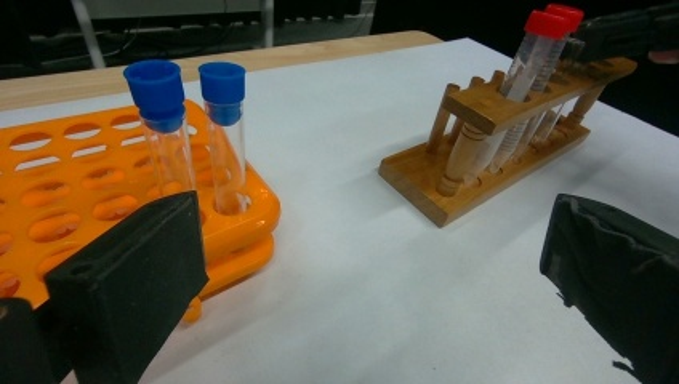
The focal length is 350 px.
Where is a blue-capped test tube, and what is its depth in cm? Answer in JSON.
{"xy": [223, 76], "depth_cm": 12.2}
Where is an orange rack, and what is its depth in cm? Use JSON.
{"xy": [76, 168], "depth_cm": 16.8}
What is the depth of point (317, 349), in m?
0.170
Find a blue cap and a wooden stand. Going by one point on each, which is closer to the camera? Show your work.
Blue cap: at (151, 76), depth ≈ 11.1 cm
Wooden stand: at (413, 168), depth ≈ 26.4 cm
Depths: 11.1 < 26.4
Closer: blue cap
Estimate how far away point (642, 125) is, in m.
0.422
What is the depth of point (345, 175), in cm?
27.1
